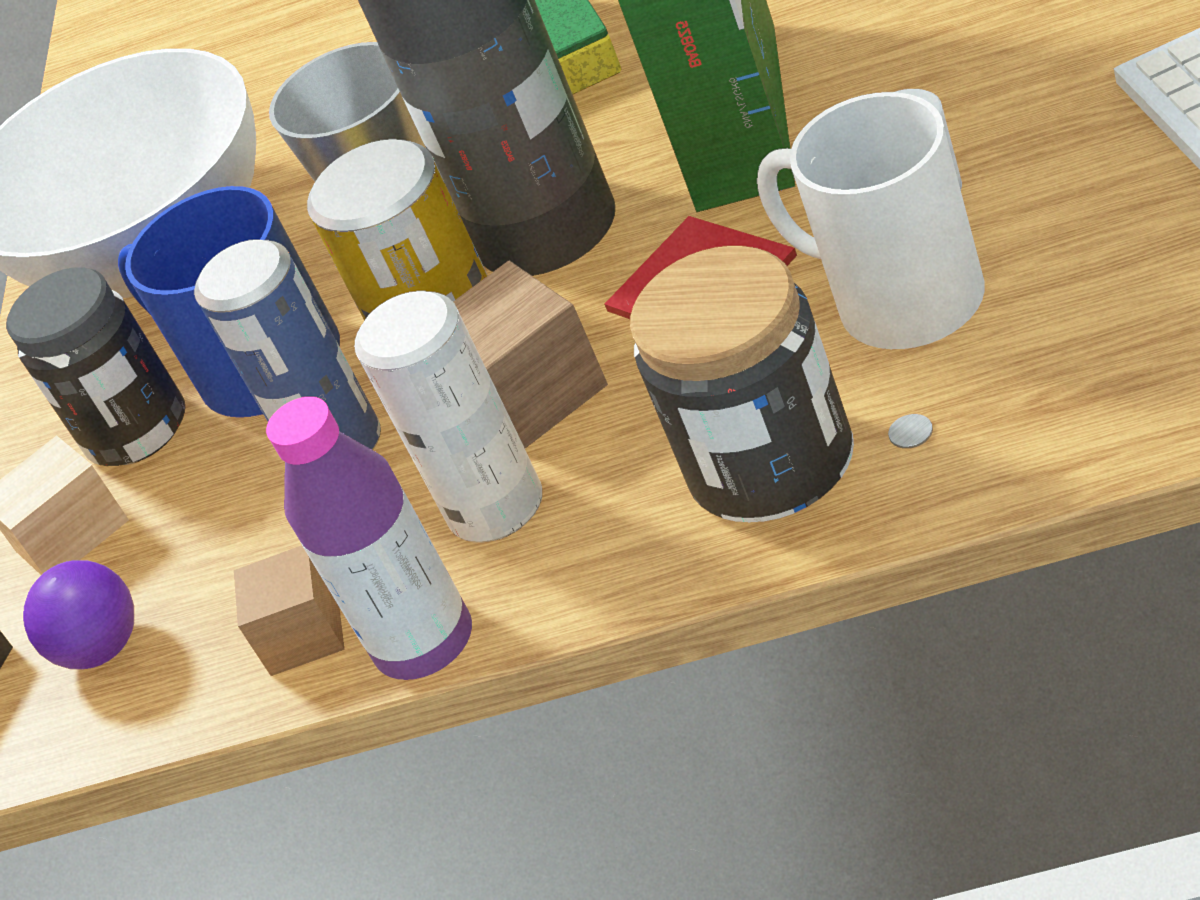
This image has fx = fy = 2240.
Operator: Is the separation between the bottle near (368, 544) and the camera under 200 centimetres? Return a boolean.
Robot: True
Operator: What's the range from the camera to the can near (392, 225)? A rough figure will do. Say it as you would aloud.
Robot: One hundred nineteen centimetres
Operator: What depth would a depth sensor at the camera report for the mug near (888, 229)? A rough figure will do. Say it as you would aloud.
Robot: One hundred ten centimetres
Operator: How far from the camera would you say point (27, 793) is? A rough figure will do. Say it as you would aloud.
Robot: One hundred thirteen centimetres
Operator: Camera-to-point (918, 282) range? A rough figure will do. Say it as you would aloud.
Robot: One hundred twelve centimetres
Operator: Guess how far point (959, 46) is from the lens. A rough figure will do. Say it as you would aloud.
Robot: One hundred thirty-two centimetres
